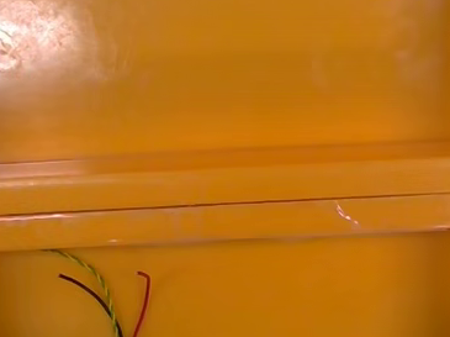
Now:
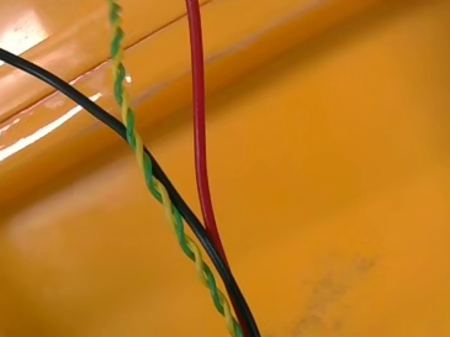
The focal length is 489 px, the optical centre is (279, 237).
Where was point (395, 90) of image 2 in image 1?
[374, 279]
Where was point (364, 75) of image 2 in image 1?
[356, 259]
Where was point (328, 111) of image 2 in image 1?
[320, 273]
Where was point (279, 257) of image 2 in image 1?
out of view
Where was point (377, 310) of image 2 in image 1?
out of view
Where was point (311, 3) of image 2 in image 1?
[351, 232]
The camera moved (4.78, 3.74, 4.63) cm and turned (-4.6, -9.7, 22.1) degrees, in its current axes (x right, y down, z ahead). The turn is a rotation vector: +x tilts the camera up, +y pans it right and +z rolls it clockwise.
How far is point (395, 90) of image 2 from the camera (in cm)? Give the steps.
Match in image 1: (374, 279)
Lens distortion: small
Without the rotation = (374, 279) rotated by (4.6, 9.7, -22.1) degrees = (463, 185)
Parallax in y = 185 - 90 = 95 px
Pixels from centre = 185 - 237 = -52 px
Depth = (focal length · move down - pixels from centre · move ahead) / parallax = (489 · 3.74 - (-52) · 4.63) / 95 = (1828.86 - (-240.76)) / 95 = 2069.62 / 95 = 21.8 cm
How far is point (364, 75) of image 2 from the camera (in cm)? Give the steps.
Match in image 1: (356, 259)
Lens distortion: small
Without the rotation = (356, 259) rotated by (4.6, 9.7, -22.1) degrees = (437, 172)
Parallax in y = 172 - 75 = 97 px
Pixels from centre = 172 - 237 = -65 px
Depth = (focal length · move down - pixels from centre · move ahead) / parallax = (489 · 3.74 - (-65) · 4.63) / 97 = (1828.86 - (-300.95)) / 97 = 2129.81 / 97 = 22.0 cm
